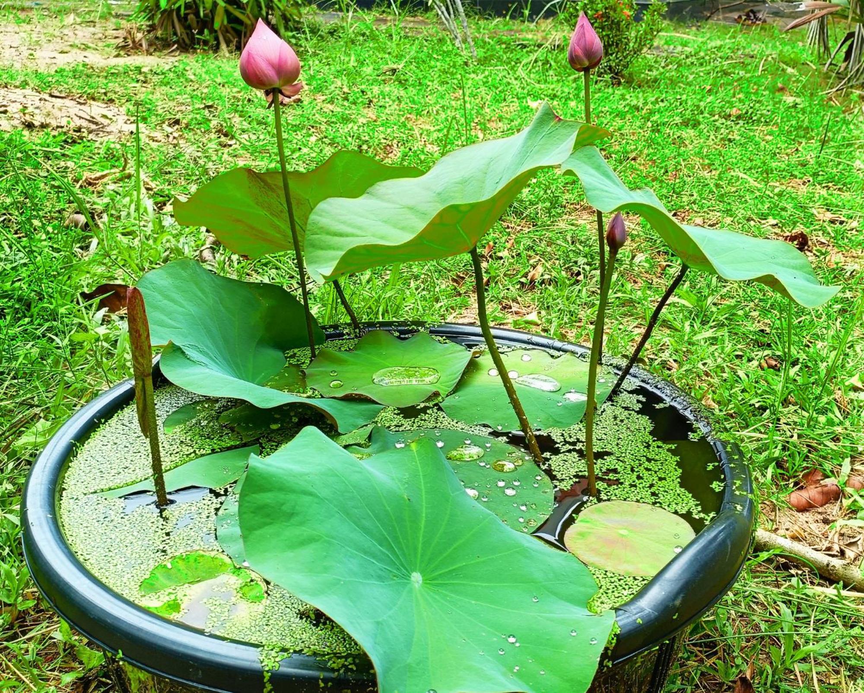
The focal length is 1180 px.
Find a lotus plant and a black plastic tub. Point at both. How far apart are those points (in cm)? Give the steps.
Lotus plant: pixel (276, 89), depth ≈ 122.9 cm
Black plastic tub: pixel (306, 670), depth ≈ 96.9 cm
Gap across the image ≈ 53.9 cm
Depth gap = 122.9 - 96.9 = 26.0 cm
Distance = √(gap across the image² + depth gap²) = √(53.9² + 26.0²) = 59.8 cm
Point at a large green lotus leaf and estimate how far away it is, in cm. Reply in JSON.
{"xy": [438, 202], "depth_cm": 116.9}
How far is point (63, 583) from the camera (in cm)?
105.0
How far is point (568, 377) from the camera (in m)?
1.414
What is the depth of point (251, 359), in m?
1.397
